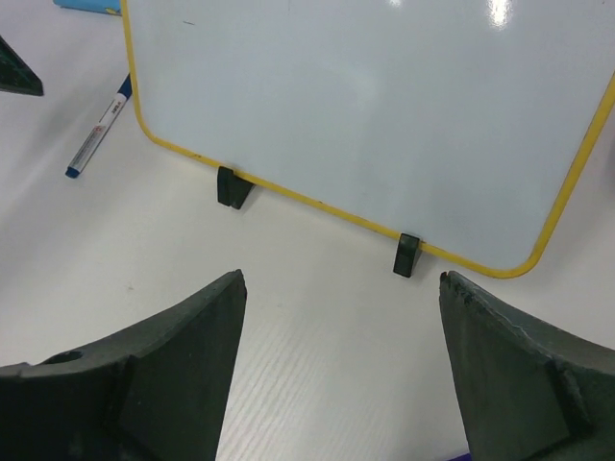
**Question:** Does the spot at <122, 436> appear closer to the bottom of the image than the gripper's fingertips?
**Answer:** yes

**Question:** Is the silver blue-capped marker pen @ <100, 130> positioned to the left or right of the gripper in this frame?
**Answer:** left

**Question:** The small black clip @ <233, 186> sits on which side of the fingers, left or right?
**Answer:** left

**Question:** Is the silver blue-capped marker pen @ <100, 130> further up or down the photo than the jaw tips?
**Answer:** up

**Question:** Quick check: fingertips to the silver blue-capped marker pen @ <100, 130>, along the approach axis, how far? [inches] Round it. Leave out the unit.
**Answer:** 10

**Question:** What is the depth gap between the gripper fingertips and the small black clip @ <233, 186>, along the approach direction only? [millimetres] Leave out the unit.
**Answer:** 158

